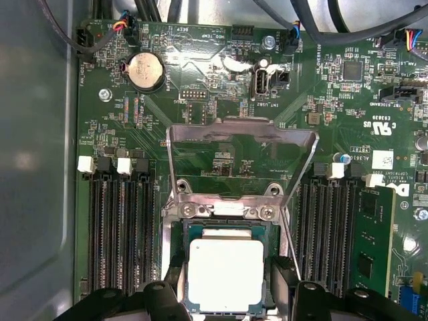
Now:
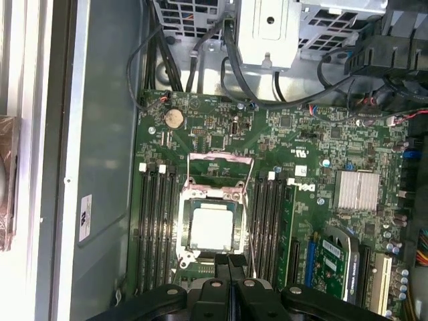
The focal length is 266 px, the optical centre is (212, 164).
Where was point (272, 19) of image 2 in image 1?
out of view
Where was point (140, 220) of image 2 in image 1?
[90, 263]
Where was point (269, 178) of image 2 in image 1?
[334, 175]
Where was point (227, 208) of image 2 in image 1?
[253, 236]
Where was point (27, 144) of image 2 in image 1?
out of view
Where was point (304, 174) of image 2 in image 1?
[389, 167]
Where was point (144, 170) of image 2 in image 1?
[88, 169]
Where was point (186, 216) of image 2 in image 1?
[176, 253]
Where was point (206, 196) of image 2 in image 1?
[213, 215]
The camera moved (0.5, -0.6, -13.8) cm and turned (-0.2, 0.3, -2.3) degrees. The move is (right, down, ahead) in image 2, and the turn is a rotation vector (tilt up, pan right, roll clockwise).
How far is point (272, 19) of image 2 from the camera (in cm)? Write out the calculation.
Same point in image 1: out of view, so can't triangulate
Depth ≈ 21.3 cm
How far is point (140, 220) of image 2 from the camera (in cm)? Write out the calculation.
Same point in image 1: (90, 263)
Lens distortion: small
Without the rotation = (90, 263) rotated by (0.2, -0.3, 2.3) degrees = (85, 257)
Parallax in x = 85 − 140 = -55 px
Pixels from centre = 85 − 212 = -127 px
Depth = (focal length × move right − pixels from centre × move ahead) / parallax = (266 × 0.5 − (-127) × (-13.8)) / (-55) = (133 − 1752.6) / (-55) = -1619.6 / (-55) = 29.4 cm
